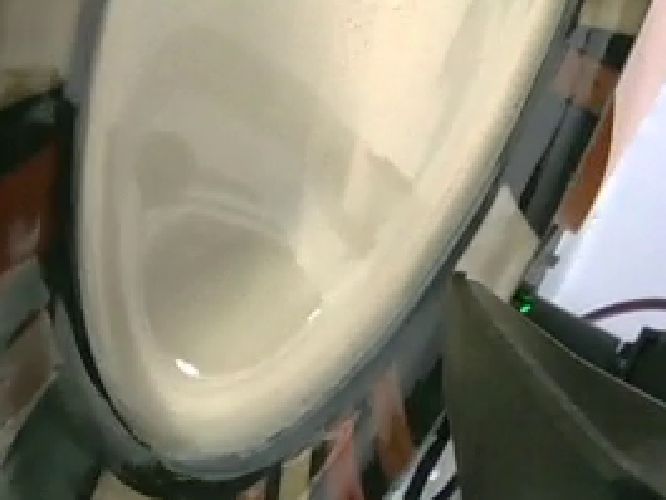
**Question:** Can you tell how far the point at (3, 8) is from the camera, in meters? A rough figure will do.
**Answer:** 0.08

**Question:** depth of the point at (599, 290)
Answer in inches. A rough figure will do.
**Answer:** 34

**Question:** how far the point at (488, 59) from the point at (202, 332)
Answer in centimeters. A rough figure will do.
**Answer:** 9

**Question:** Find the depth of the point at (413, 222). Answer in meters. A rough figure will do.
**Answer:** 0.22

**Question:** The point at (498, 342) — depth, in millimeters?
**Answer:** 115

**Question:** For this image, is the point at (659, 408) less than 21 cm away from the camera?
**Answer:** yes

